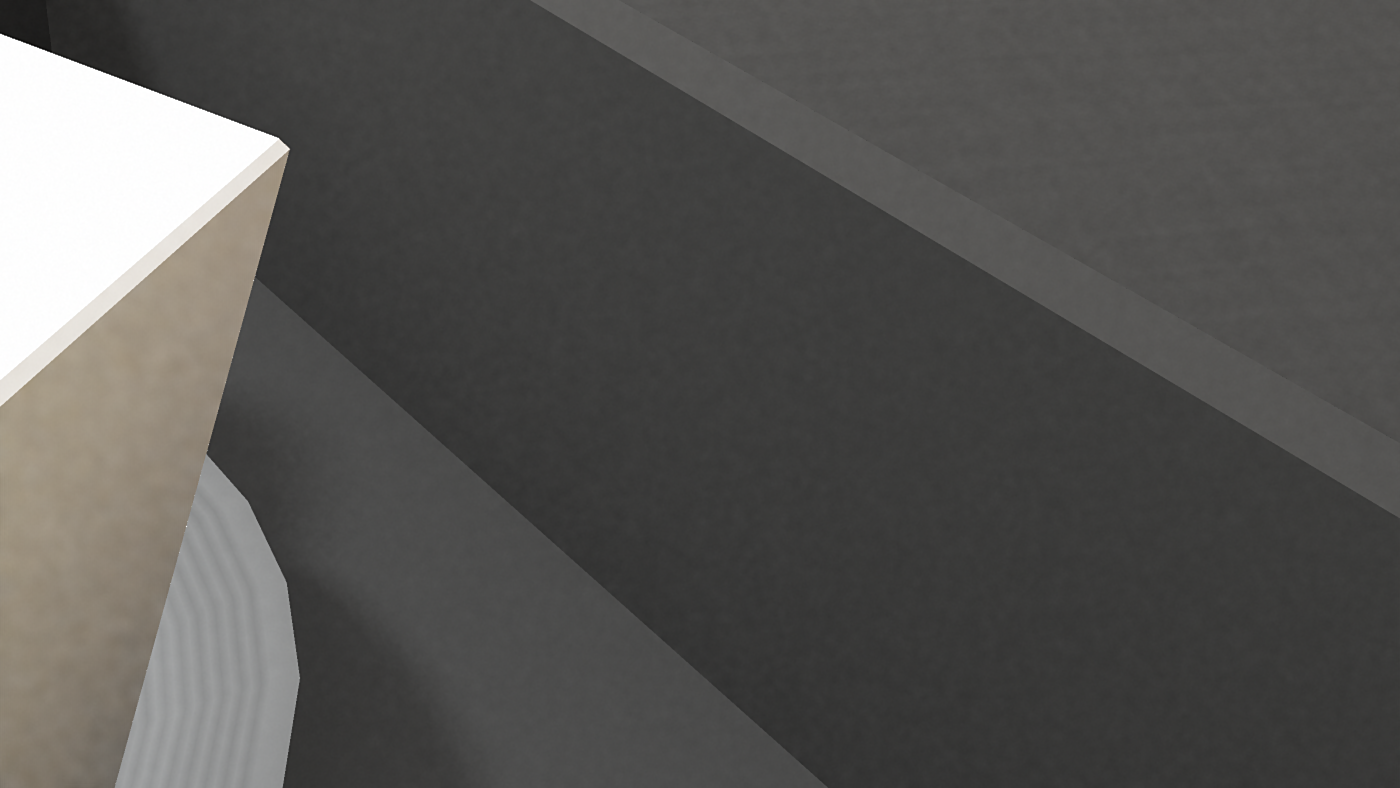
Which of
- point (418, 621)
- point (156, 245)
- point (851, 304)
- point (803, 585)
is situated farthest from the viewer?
point (418, 621)

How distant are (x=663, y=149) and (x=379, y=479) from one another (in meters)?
0.082

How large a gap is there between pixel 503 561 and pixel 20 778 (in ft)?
0.456

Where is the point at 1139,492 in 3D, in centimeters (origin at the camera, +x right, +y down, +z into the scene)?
(3.8, 0.9, 21.2)

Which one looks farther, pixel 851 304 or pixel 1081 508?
pixel 851 304

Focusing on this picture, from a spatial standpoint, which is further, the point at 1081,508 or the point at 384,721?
the point at 384,721

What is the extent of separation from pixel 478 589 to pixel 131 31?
13.6 centimetres

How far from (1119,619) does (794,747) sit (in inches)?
2.54

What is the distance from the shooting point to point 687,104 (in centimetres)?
25.6

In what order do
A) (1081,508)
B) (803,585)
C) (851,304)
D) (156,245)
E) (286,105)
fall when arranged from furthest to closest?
(286,105) → (803,585) → (851,304) → (1081,508) → (156,245)

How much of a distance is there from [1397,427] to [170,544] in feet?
0.688

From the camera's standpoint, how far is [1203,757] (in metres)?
0.214

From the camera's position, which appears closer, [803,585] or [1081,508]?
[1081,508]

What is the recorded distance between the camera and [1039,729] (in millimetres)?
234

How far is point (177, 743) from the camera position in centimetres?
25.0

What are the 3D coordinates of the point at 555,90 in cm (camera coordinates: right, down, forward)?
(-1.6, -3.5, 27.9)

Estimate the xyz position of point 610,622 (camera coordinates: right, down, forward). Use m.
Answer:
(-0.011, 0.028, 0.297)

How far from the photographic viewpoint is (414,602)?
300 mm

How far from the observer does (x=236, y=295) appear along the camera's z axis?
182mm

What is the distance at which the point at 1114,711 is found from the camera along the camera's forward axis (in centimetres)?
22.3

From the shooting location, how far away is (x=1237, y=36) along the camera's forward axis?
47.6cm

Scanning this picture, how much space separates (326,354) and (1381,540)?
0.197 meters

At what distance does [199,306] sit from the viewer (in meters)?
0.171
